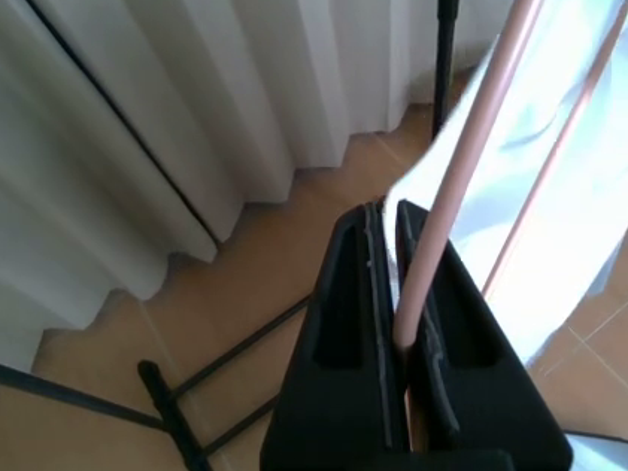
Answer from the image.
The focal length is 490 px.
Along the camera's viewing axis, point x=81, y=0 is 73.8 centimeters out.
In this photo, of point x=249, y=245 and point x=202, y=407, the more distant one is point x=249, y=245.
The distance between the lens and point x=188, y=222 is 118.1 centimeters.
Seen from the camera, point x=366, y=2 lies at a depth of 106.8 centimeters.
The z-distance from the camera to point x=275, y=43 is 102.6 centimeters.
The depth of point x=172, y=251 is 130.7 centimeters.
